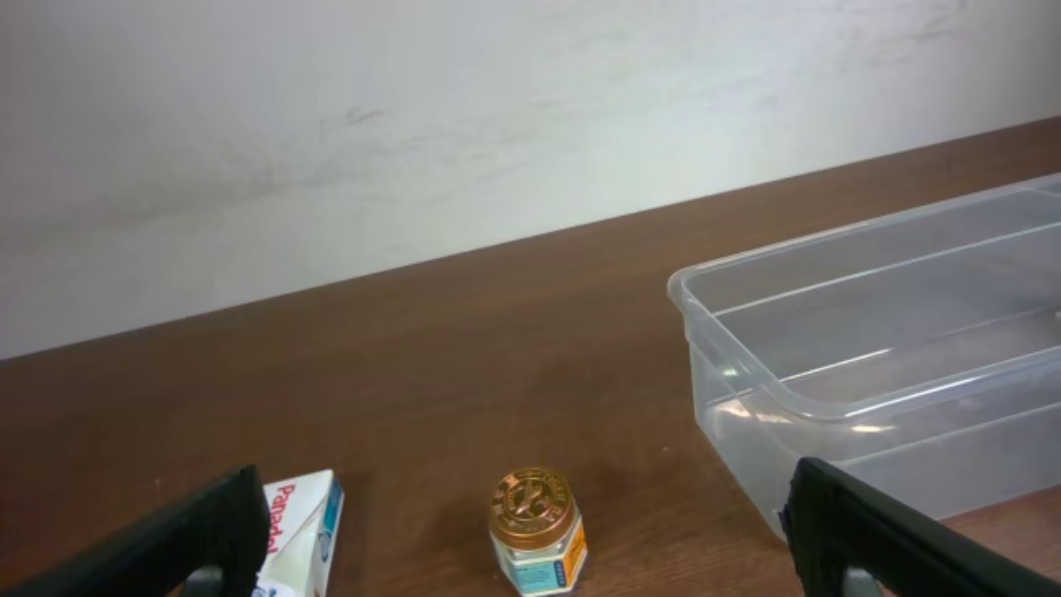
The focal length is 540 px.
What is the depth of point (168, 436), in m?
0.415
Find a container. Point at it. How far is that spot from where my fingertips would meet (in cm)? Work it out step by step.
Where the fingertips would meet: at (527, 490), depth ~ 9.5 cm
Container: at (536, 516), depth ~ 23.6 cm
Ahead = object depth - fingertip depth = 23.6 - 9.5 = 14.1 cm
Right of the fingertips ~ 0.2 cm
Down from the fingertips ~ 6.2 cm
Total distance = sqrt(ahead**2 + right**2 + down**2) = sqrt(14.1**2 + 0.2**2 + 6.2**2) = 15.4 cm
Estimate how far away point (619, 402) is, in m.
0.364
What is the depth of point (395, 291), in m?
0.571
